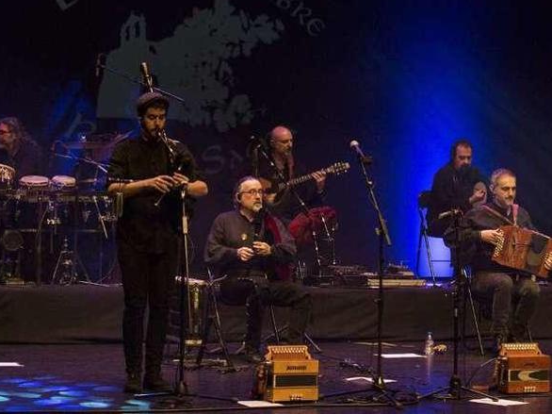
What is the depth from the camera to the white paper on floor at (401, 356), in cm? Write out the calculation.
Edges: (382, 357), (424, 355)
True span across the line of sight ~ 35.1 cm
Span in pixels = sqrt((424 - 382)**2 + (357 - 355)**2) = 42 px
Focal length ~ 1140 px
Distance = focal length * true span / span in pixels = 1140 * 35.1 / 42 = 952.7 cm
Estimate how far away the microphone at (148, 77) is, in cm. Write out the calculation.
Edges: (145, 61), (150, 92)
True span across the line of sight ~ 18.9 cm
Span in pixels = sqrt((150 - 145)**2 + (92 - 61)**2) = 31 px
Distance = focal length * true span / span in pixels = 1140 * 18.9 / 31 = 695.0 cm
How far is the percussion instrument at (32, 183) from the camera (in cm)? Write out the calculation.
Edges: (18, 181), (50, 183)
True span across the line of sight ~ 30.6 cm
Span in pixels = sqrt((50 - 18)**2 + (183 - 181)**2) = 32 px
Distance = focal length * true span / span in pixels = 1140 * 30.6 / 32 = 1090.1 cm
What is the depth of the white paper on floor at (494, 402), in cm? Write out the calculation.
Edges: (469, 400), (526, 404)
True span across the line of sight ~ 36.1 cm
Span in pixels = sqrt((526 - 469)**2 + (404 - 400)**2) = 57 px
Distance = focal length * true span / span in pixels = 1140 * 36.1 / 57 = 722.0 cm
